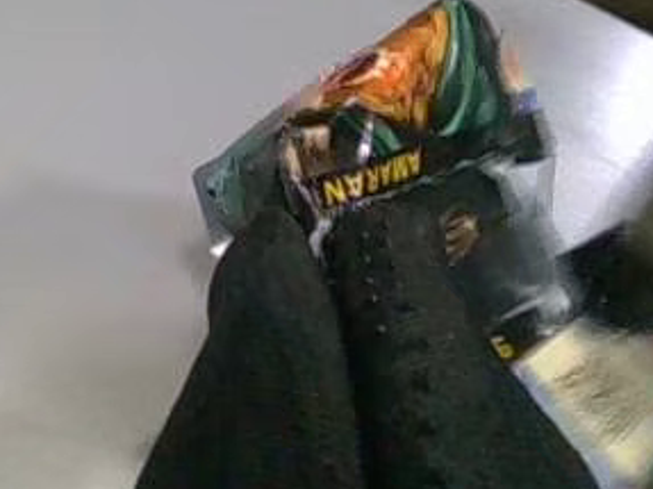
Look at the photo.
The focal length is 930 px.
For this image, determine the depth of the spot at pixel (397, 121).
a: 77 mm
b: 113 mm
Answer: b: 113 mm
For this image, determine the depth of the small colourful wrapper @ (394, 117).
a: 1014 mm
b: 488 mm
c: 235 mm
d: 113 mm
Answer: d: 113 mm
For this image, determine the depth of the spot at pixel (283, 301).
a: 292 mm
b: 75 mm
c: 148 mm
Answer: b: 75 mm
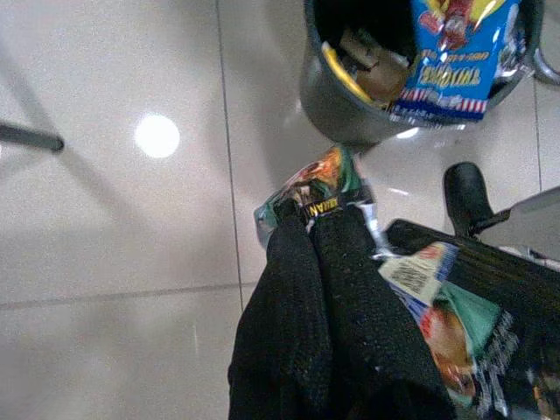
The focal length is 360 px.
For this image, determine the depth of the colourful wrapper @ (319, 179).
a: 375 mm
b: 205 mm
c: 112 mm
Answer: c: 112 mm
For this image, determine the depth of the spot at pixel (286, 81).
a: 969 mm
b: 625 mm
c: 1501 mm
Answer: b: 625 mm
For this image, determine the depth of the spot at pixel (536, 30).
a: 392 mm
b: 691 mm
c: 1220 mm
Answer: a: 392 mm
